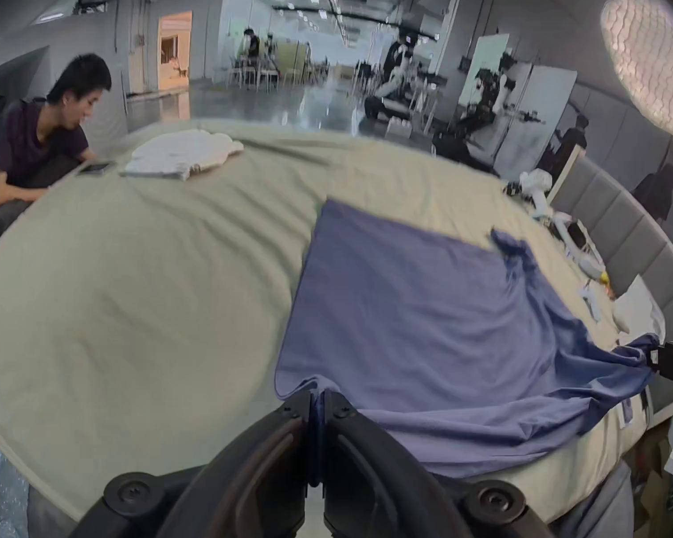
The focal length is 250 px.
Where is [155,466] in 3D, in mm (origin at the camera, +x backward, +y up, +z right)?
(-130, -168, -154)

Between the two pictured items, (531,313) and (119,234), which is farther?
(531,313)

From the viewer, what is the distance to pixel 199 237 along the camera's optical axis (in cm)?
32.6

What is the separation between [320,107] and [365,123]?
838 millimetres

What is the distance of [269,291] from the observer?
288mm

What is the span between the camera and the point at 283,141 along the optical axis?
0.671 meters

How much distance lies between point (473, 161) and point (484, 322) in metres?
2.507

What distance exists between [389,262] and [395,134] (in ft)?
10.428

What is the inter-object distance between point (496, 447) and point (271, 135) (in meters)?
0.877

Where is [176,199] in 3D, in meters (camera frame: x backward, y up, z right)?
(-0.381, 0.131, -0.284)

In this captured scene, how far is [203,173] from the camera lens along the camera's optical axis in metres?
0.464

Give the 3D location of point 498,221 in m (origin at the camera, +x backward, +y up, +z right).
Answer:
(-0.610, 0.141, 0.455)

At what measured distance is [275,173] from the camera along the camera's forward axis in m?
0.505

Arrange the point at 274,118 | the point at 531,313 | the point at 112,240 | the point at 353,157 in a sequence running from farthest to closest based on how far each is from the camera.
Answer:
the point at 274,118 → the point at 353,157 → the point at 531,313 → the point at 112,240

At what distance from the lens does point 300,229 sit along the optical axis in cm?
38.0

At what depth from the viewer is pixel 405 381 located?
0.244m

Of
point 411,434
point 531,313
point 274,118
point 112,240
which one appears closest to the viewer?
point 411,434

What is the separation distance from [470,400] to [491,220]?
1.736ft

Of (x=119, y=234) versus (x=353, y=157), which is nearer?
(x=119, y=234)

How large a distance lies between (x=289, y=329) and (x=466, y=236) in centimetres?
42.3

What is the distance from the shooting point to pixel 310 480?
77 millimetres

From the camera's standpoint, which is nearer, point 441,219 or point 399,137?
point 441,219

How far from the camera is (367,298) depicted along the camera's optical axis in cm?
31.1
